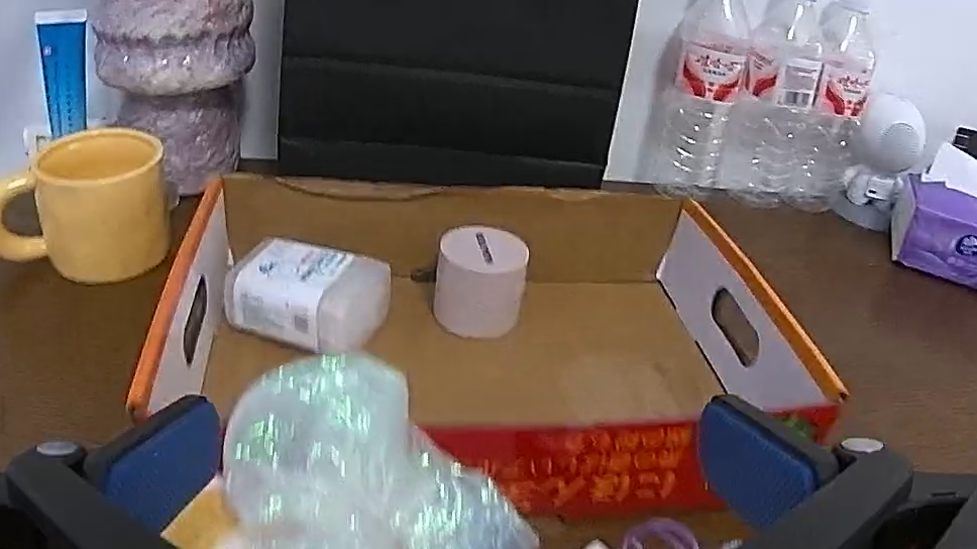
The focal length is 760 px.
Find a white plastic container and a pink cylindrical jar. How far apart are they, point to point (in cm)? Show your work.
White plastic container: at (307, 297), depth ≈ 41.1 cm
Pink cylindrical jar: at (481, 282), depth ≈ 44.4 cm
Gap across the image ≈ 9.7 cm
Depth gap = 44.4 - 41.1 = 3.3 cm
Straight-line distance = sqrt(gap across the image^2 + depth gap^2) = sqrt(9.7^2 + 3.3^2) = 10.2 cm
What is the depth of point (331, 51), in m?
0.528
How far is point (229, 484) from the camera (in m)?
0.210
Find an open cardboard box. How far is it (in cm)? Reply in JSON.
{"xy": [759, 337], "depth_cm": 40.9}
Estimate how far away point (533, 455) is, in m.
0.307
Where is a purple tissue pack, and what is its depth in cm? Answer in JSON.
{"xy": [966, 236], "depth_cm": 57.5}
